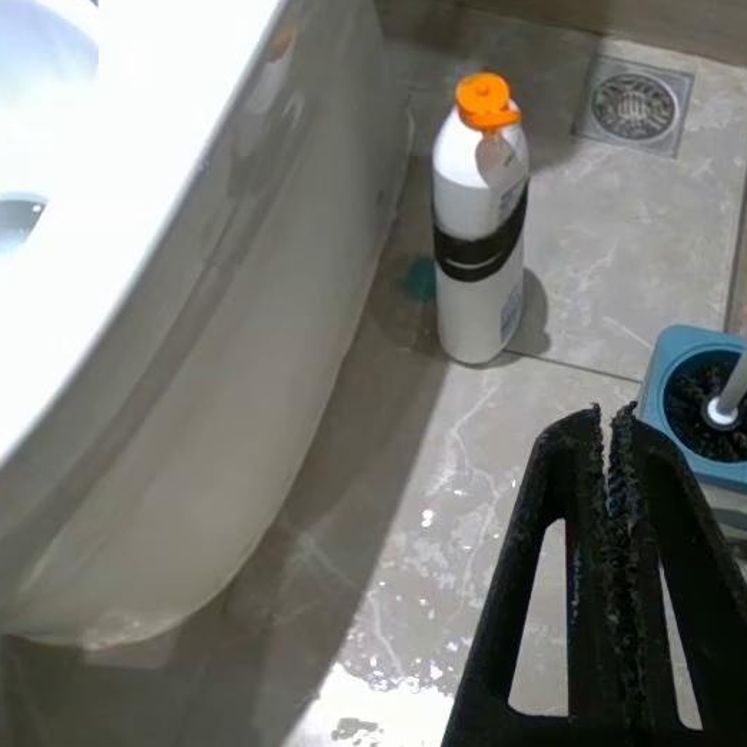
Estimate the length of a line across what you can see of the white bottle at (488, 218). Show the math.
Real size ≈ 6.0 cm
Opposite edges: (433, 218), (528, 219)
Apparent size = √((528 - 433)² + (219 - 218)²) = 95 px
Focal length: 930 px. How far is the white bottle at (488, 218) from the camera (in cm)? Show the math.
Depth = focal length × real size / apparent size = 930 × 6.0 / 95 = 58.7 cm
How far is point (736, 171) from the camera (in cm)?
81.5
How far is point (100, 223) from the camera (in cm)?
32.6
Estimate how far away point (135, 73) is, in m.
0.347
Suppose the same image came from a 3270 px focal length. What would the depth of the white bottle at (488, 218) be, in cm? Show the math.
Depth = focal length × real size / apparent size = 3270 × 6.0 / 95 = 206.5 cm
